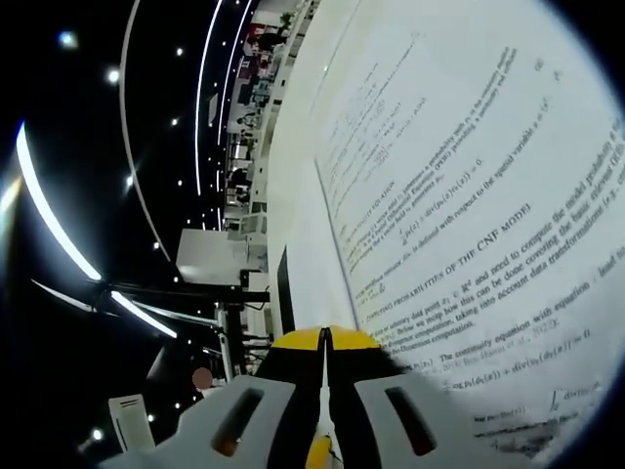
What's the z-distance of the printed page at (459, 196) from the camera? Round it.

2 inches

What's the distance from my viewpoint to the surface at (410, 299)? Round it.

3 inches

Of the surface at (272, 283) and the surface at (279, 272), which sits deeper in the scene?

the surface at (272, 283)

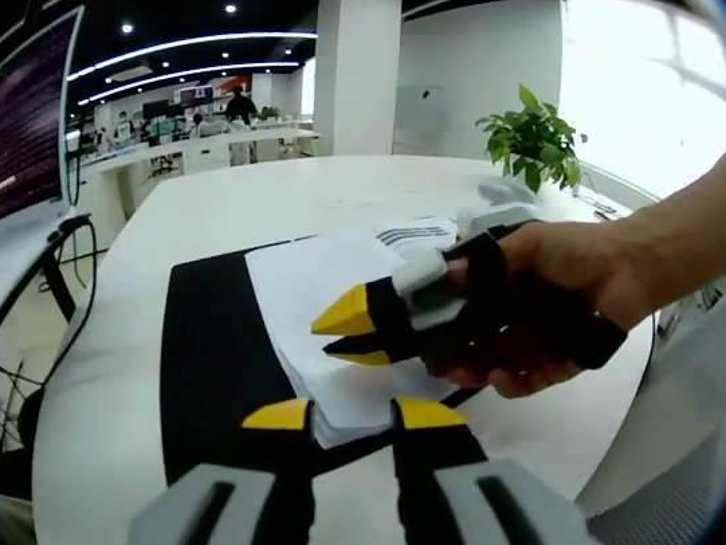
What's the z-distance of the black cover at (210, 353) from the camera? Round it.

9 inches

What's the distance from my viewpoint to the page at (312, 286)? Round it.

12 inches

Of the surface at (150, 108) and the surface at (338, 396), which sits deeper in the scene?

the surface at (150, 108)

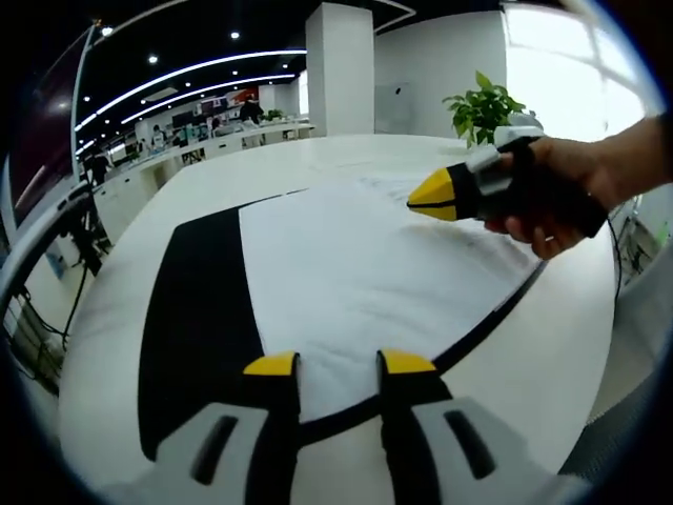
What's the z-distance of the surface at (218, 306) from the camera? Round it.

6 inches

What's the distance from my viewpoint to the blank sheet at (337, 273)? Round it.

7 inches

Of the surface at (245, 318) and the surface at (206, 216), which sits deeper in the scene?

the surface at (206, 216)

